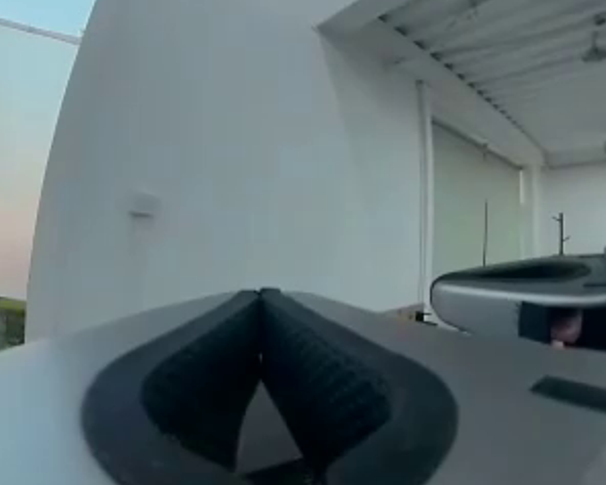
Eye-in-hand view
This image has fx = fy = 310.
Prompt: Can you tell how far the surface at column 299, row 267 is from the camera, in metres?
Response: It's 1.6 m away.

Prompt: Where along the depth axis is the surface at column 451, row 158, counting from the camera, in metres?
Response: Roughly 3.0 m from the viewpoint.

Prompt: Can you tell how far the surface at column 193, row 76 is from the camera, in metres?
Response: It's about 1.1 m away.

Prompt: Length of the straight line joining the surface at column 115, row 68 and the surface at column 408, row 134, in metres?
Response: I get 2.0 m.

Prompt: Say the depth of the surface at column 115, row 68. Measure in metres.
Response: The depth is 0.9 m.

